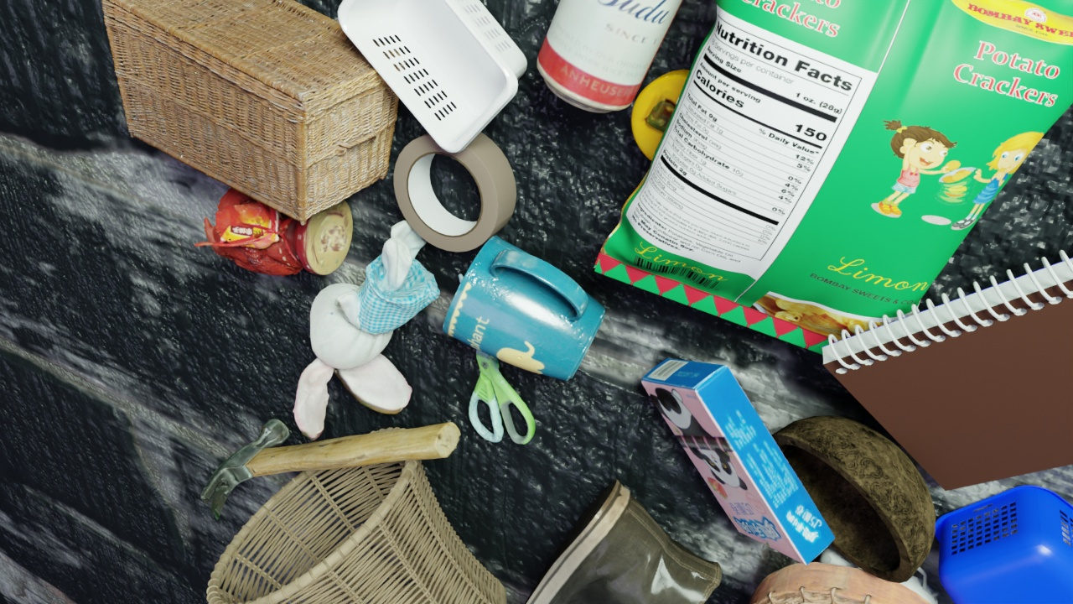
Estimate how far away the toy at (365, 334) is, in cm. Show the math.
Edge pixels: (404, 221), (312, 439)
Real span ≈ 20.6 cm
Apparent span = √((404 - 312)² + (439 - 221)²) = 237 px
Focal length ≈ 770 px
Distance = focal length · real span / apparent span = 770 · 20.6 / 237 = 66.9 cm
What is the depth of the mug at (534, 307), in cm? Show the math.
Edge pixels: (460, 278), (589, 346)
Real span ≈ 10.9 cm
Apparent span = √((589 - 460)² + (346 - 278)²) = 146 px
Distance = focal length · real span / apparent span = 770 · 10.9 / 146 = 57.5 cm
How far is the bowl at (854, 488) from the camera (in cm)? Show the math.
Edge pixels: (818, 416), (906, 580)
Real span ≈ 12.7 cm
Apparent span = √((906 - 818)² + (580 - 416)²) = 186 px
Distance = focal length · real span / apparent span = 770 · 12.7 / 186 = 52.6 cm
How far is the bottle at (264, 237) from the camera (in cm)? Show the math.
Edge pixels: (204, 226), (350, 242)
Real span ≈ 12.7 cm
Apparent span = √((350 - 204)² + (242 - 226)²) = 147 px
Distance = focal length · real span / apparent span = 770 · 12.7 / 147 = 66.5 cm
